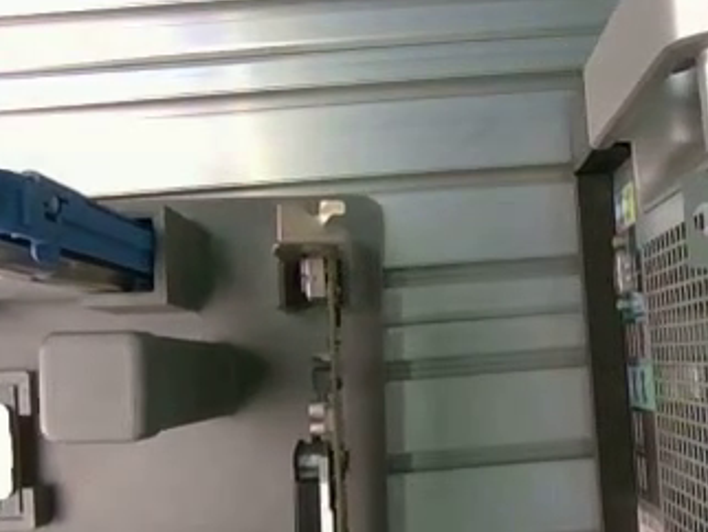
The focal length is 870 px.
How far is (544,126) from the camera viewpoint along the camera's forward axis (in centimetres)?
37.2

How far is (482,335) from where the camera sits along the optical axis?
1.200 feet

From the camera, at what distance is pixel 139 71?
396 millimetres

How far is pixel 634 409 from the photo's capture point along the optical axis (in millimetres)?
333

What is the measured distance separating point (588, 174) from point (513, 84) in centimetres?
5.4

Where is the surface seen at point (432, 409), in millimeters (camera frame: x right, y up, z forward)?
(33, -62, 365)

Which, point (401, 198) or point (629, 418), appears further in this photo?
point (401, 198)

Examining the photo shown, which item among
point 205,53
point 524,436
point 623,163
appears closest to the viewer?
point 623,163

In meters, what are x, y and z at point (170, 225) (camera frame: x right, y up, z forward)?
(-0.068, 0.014, 0.343)

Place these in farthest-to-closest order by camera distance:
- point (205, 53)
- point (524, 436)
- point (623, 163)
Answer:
1. point (205, 53)
2. point (524, 436)
3. point (623, 163)

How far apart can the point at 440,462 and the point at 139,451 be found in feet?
0.416

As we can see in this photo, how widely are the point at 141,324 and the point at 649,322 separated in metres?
0.206

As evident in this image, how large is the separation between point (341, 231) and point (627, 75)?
95 millimetres

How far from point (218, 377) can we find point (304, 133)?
0.114m

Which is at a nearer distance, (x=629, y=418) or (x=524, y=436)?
(x=629, y=418)

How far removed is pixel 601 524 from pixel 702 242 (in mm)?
170

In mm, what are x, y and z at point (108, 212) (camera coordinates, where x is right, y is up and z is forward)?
(-80, 17, 302)

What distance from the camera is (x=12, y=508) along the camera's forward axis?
0.358 metres

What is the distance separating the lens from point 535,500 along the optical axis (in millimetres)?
355

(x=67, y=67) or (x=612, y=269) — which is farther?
(x=67, y=67)

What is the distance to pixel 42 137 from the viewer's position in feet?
1.305

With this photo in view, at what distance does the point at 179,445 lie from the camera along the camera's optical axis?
1.206 feet

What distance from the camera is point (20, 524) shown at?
357mm
